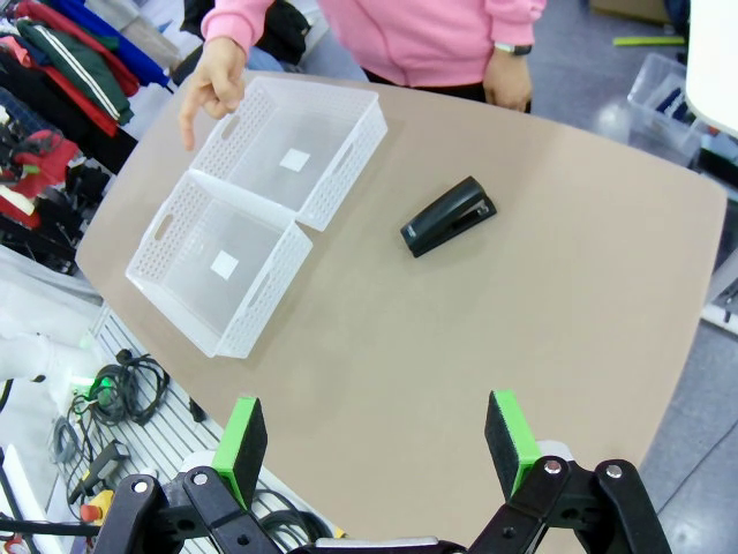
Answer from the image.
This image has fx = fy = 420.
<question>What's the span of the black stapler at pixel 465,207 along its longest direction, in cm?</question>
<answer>Maybe 10.9cm.</answer>
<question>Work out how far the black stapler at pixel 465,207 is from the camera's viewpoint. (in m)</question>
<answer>I'd say 0.475m.</answer>
